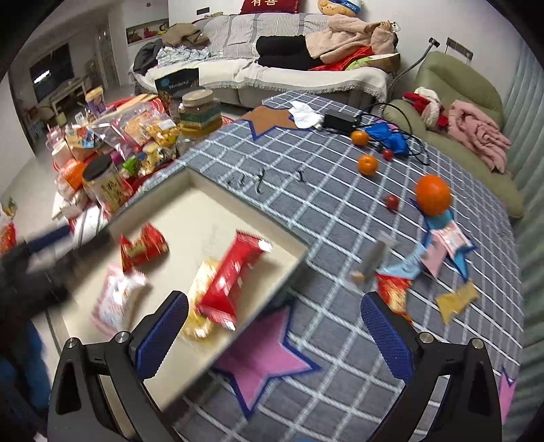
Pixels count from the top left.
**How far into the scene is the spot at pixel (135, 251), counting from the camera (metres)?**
0.185 m

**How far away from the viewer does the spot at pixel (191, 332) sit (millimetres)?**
164 mm

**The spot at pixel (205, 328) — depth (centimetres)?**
16.6 cm

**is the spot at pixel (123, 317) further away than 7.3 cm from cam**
yes

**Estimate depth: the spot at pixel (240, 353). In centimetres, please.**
17.1 cm

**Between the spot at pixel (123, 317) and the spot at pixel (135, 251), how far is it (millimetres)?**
70 mm

